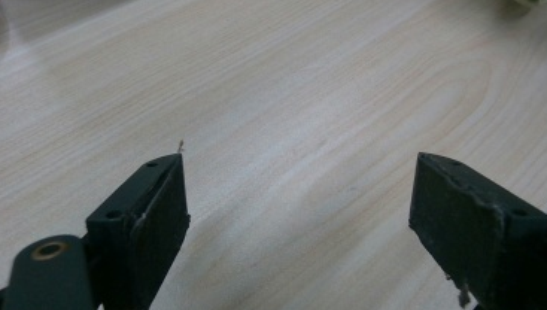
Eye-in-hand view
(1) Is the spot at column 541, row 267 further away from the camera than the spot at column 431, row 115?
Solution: no
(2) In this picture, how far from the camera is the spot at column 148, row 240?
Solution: roughly 70 millimetres
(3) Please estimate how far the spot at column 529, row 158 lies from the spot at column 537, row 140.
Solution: roughly 12 millimetres
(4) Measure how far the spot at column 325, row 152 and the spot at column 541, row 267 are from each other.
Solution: roughly 87 millimetres
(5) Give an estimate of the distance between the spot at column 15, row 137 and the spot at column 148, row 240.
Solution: roughly 105 millimetres
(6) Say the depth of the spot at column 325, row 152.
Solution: roughly 140 millimetres
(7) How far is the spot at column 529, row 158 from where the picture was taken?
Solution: roughly 146 millimetres
